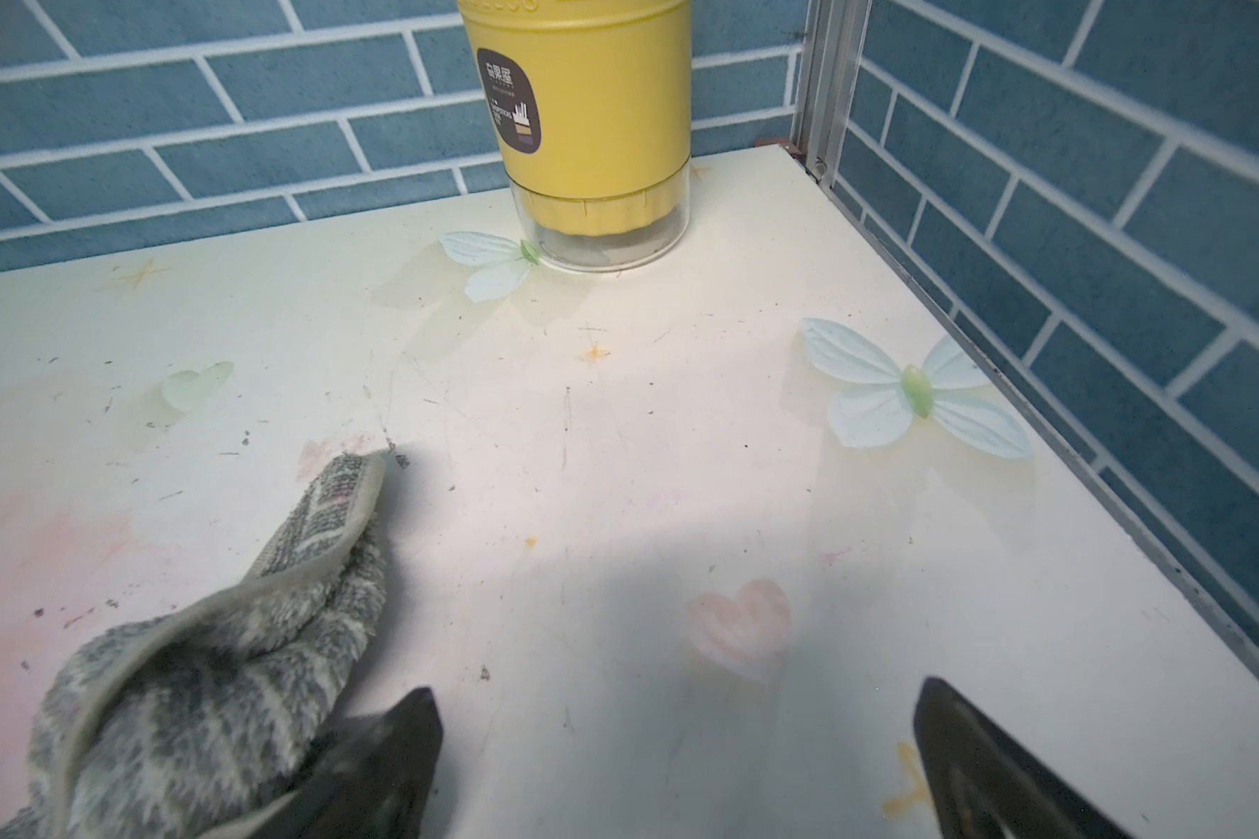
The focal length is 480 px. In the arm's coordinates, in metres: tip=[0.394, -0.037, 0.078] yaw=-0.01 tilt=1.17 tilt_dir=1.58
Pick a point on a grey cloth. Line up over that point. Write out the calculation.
Grey cloth: at (187, 704)
Spot straight below the gripper: (669, 752)
Error right in the picture ≈ -0.121 m
Error up in the picture ≈ 0.003 m
Picture right, in the arm's axes = (cos(yaw), sin(yaw)) = (cos(-0.01), sin(-0.01)) = (1.000, -0.010)
Picture up, in the arm's axes = (-sin(yaw), cos(yaw)) = (0.010, 1.000)
Move = error right · picture right + error up · picture up = -0.121 · (1.000, -0.010) + 0.003 · (0.010, 1.000) = (-0.121, 0.004) m
Goal = tip + move = (0.394, -0.037) + (-0.121, 0.004) = (0.273, -0.033) m
Distance to move = √((-0.121)² + 0.004²) = 0.121 m
Already lined up (within 0.02 m)? 0.121 ≥ 0.02, so no
